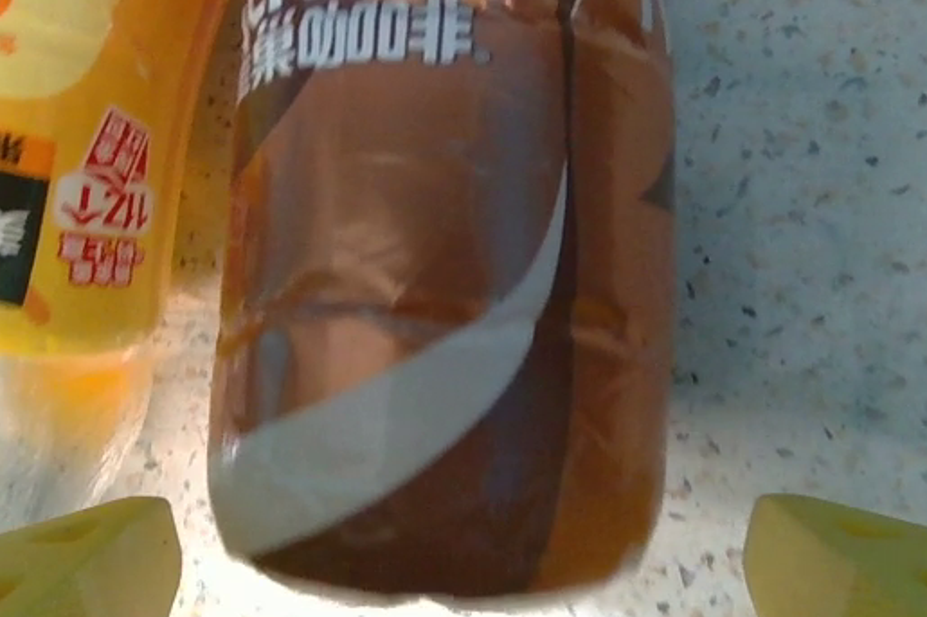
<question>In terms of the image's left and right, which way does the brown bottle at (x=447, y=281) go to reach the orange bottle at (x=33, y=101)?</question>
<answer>Left</answer>
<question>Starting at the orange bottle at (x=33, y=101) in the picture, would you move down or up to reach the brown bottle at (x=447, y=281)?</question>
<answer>Down</answer>
